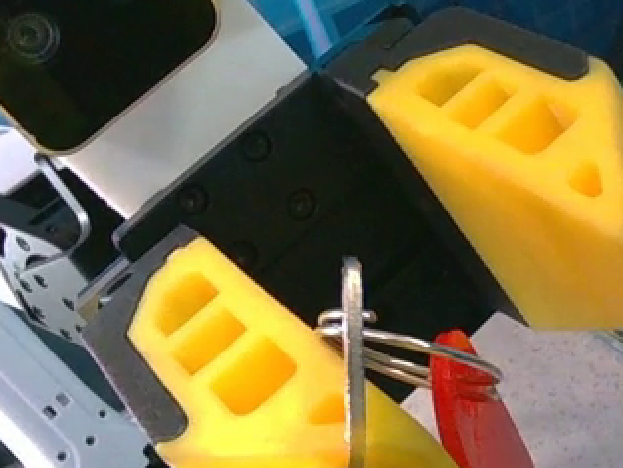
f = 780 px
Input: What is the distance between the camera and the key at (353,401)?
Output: About 8.5 centimeters from the camera.
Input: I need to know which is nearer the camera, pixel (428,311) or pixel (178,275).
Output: That would be pixel (178,275).
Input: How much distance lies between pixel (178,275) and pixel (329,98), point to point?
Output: It's about 5.0 centimeters.
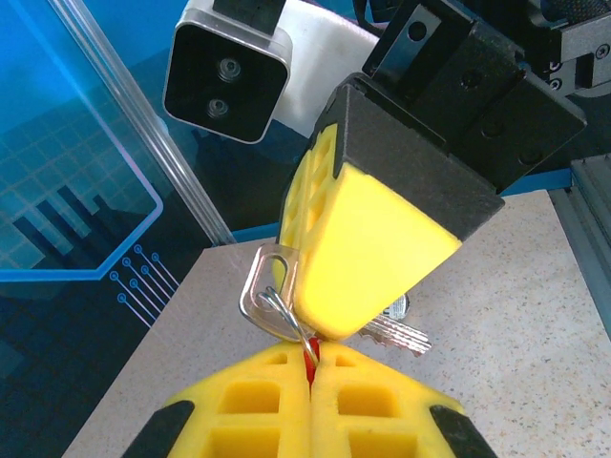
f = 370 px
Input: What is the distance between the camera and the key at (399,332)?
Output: About 10.2 centimeters from the camera.
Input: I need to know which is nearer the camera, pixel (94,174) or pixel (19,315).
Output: That would be pixel (19,315).
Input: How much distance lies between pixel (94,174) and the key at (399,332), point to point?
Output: It's about 70.6 centimeters.
